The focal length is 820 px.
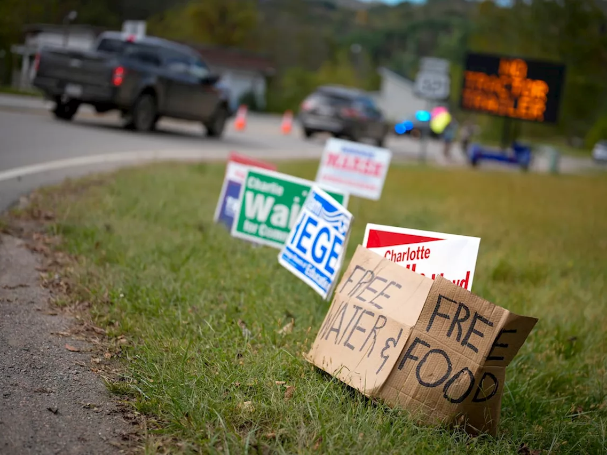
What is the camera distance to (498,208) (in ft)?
49.0

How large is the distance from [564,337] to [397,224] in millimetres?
4650

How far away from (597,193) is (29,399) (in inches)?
831

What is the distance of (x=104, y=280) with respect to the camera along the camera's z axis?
5585 mm

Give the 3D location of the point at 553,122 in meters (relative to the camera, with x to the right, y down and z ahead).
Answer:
(8.31, -3.50, 27.04)

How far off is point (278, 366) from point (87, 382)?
972 mm

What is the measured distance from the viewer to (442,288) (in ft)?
12.7

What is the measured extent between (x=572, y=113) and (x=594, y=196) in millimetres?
58645

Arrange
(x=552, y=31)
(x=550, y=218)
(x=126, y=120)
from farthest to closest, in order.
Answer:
1. (x=552, y=31)
2. (x=126, y=120)
3. (x=550, y=218)

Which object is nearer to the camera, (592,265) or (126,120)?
(592,265)

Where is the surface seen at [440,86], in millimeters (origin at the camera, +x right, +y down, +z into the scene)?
(3586, -3697, 21296)

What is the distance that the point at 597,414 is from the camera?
4839 mm

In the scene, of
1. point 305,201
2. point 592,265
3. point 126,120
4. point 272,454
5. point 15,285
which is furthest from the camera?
point 126,120

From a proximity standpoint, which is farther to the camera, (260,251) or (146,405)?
(260,251)

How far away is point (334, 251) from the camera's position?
5.36 meters

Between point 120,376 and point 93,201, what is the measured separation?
15.3 ft

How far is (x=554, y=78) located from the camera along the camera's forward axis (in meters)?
26.6

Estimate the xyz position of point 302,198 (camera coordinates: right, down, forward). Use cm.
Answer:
(-1, -25, 702)

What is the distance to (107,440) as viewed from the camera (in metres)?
3.39

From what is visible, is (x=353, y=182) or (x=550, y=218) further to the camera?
(x=550, y=218)

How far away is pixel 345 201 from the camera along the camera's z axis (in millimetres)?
6776

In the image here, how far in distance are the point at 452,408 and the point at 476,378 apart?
0.18 metres

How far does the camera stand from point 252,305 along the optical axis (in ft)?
18.0
